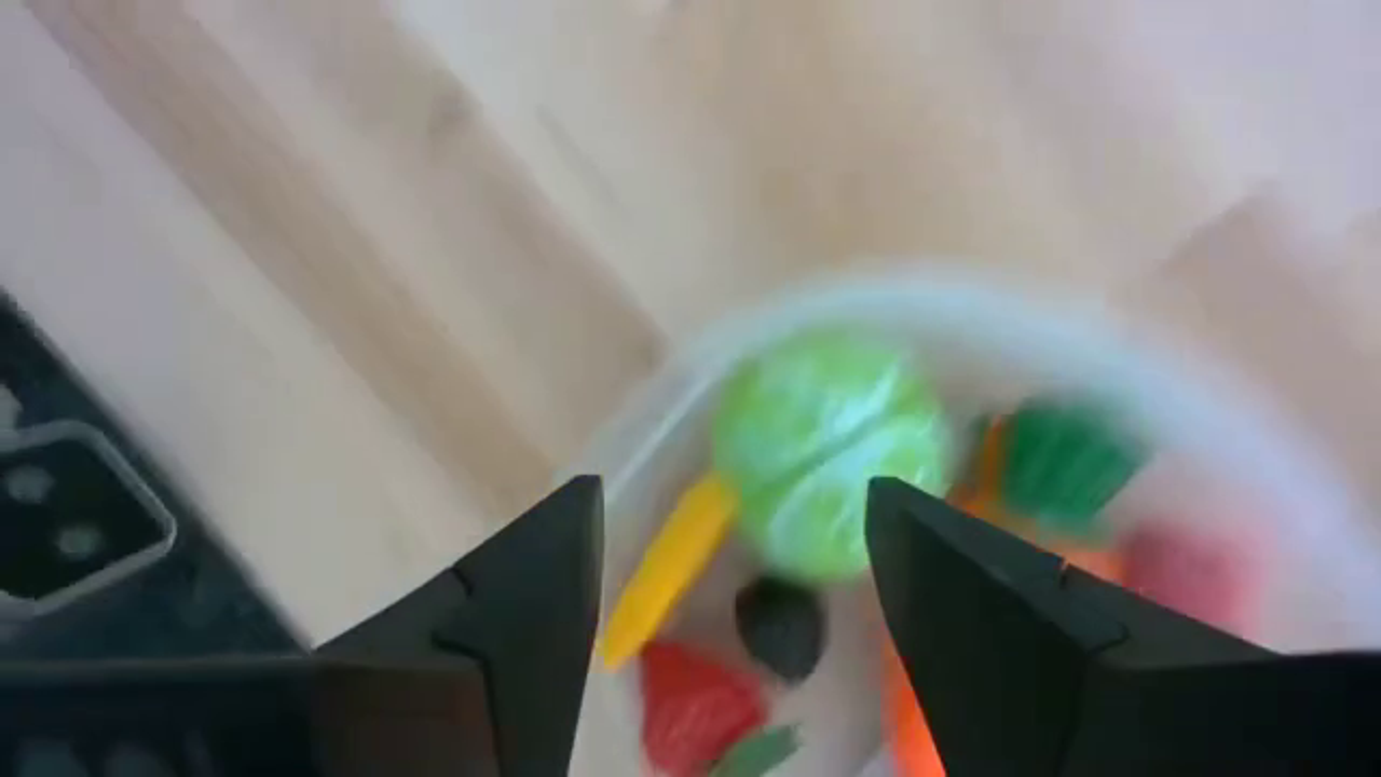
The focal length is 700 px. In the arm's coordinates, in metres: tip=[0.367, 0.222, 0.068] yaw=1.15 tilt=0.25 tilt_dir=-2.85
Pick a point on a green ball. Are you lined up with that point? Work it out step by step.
Green ball: pixel (831, 417)
Spot straight below the gripper: (770, 448)
Offset right in the picture ≈ 0.012 m
Offset up in the picture ≈ 0.007 m
Picture right, in the arm's axes = (cos(yaw), sin(yaw)) = (cos(1.15), sin(1.15)) = (0.408, 0.913)
Picture up, in the arm's axes = (-sin(yaw), cos(yaw)) = (-0.913, 0.408)
Move = offset right × picture right + offset up × picture up = 0.012 × (0.408, 0.913) + 0.007 × (-0.913, 0.408) = (-0.001, 0.014) m
Goal = tip + move = (0.367, 0.222) + (-0.001, 0.014) = (0.366, 0.236) m
Length of the move = √((-0.001)² + 0.014²) = 0.014 m
Lined up (within 0.02 m)? 0.014 < 0.02, so yes
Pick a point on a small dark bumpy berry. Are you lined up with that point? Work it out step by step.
Small dark bumpy berry: pixel (780, 611)
Spot straight below the gripper: (770, 448)
Offset right in the picture ≈ 0.002 m
Offset up in the picture ≈ -0.049 m
Picture right, in the arm's axes = (cos(yaw), sin(yaw)) = (cos(1.15), sin(1.15)) = (0.408, 0.913)
Picture up, in the arm's axes = (-sin(yaw), cos(yaw)) = (-0.913, 0.408)
Move = offset right × picture right + offset up × picture up = 0.002 × (0.408, 0.913) + (-0.049) × (-0.913, 0.408) = (0.046, -0.018) m
Goal = tip + move = (0.367, 0.222) + (0.046, -0.018) = (0.413, 0.204) m
Length of the move = √(0.046² + (-0.018)²) = 0.049 m
Lined up (within 0.02 m)? 0.049 ≥ 0.02, so no
